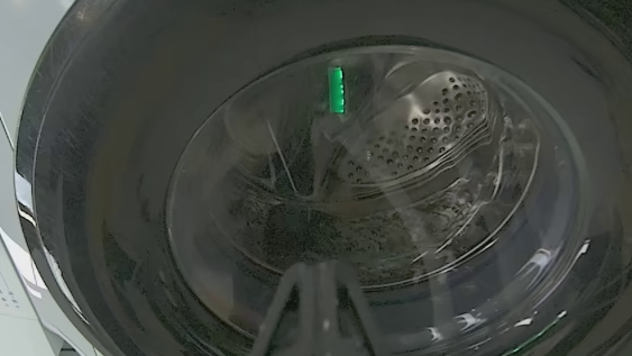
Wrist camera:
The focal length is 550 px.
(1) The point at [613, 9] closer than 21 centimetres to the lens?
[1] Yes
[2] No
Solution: 2
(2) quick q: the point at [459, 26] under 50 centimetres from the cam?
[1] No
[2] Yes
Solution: 2
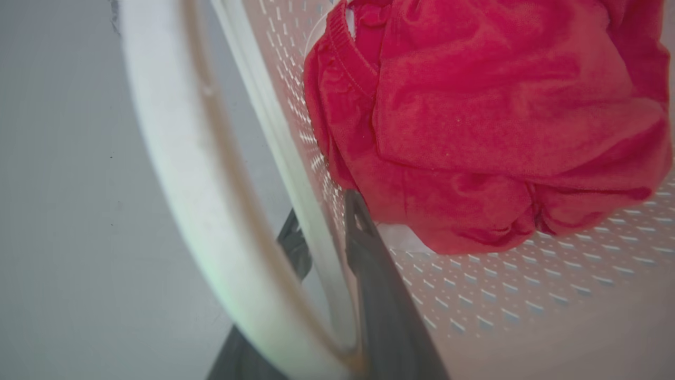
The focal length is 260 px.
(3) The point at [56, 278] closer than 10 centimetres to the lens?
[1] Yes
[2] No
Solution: 2
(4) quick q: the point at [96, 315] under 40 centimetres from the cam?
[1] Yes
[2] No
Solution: 1
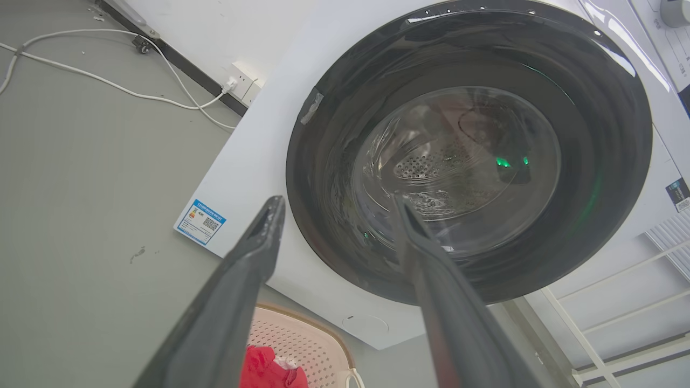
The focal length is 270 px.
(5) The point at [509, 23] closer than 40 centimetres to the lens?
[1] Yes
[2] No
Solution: 1
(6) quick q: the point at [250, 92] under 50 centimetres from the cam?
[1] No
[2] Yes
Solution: 1
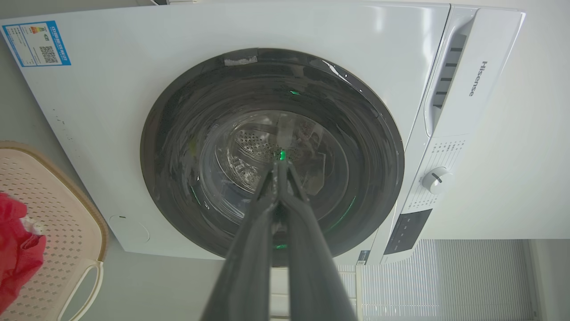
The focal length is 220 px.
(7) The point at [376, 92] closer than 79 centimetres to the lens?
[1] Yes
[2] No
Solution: 1
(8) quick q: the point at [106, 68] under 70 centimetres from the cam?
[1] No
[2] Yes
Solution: 2
